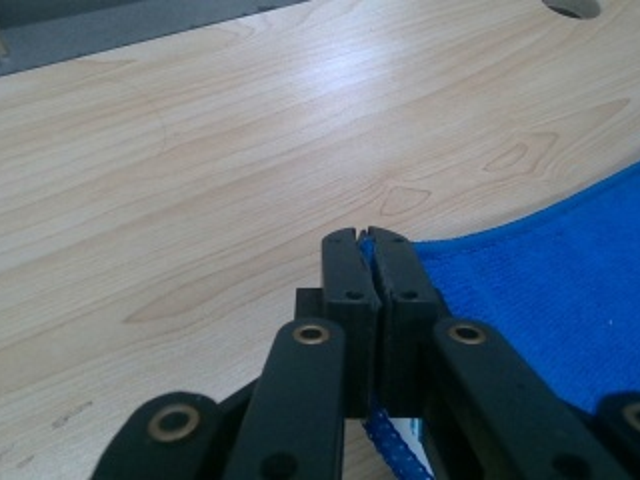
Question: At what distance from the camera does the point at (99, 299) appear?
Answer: 0.180 meters from the camera.

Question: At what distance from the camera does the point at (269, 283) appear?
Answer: 0.190 meters from the camera.

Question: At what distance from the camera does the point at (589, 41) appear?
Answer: 0.321 meters from the camera.

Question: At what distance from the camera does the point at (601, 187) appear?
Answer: 0.234 meters from the camera.

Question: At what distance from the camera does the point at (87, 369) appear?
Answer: 0.164 meters from the camera.

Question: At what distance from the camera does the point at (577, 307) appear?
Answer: 0.191 meters from the camera.

